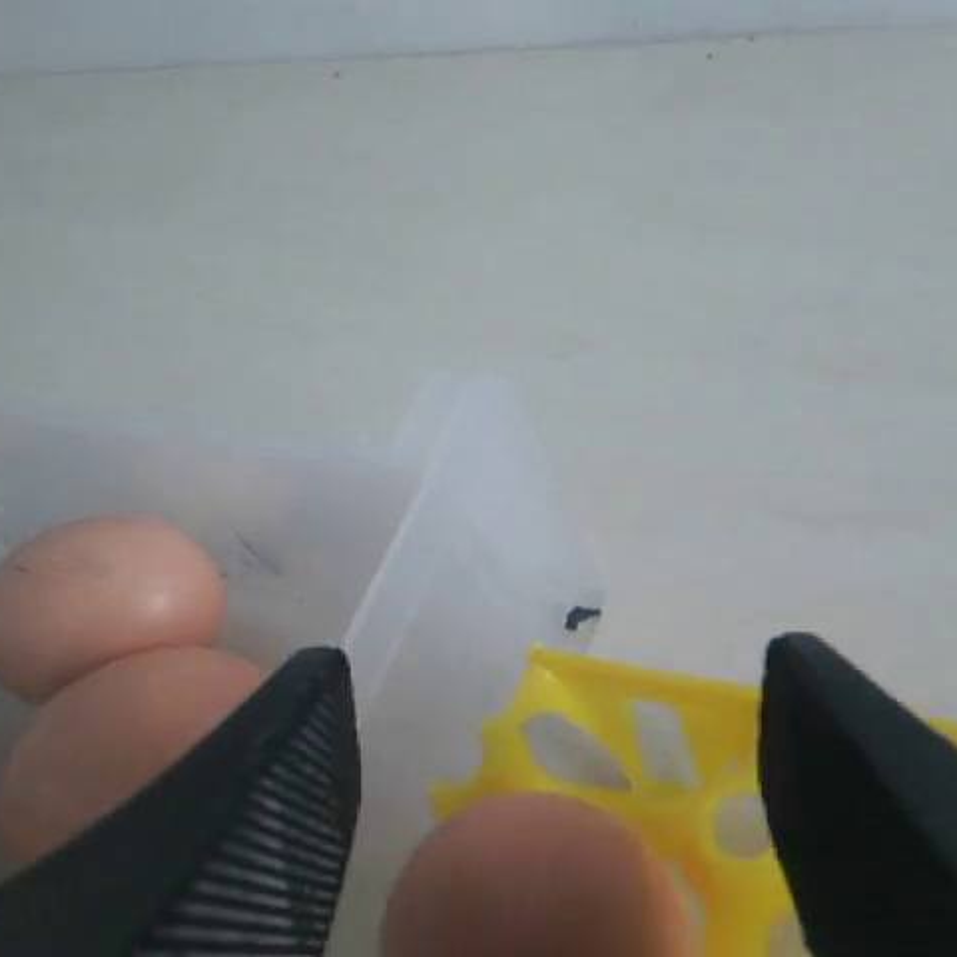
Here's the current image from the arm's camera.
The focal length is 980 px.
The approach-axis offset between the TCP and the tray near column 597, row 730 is 0.058 metres.
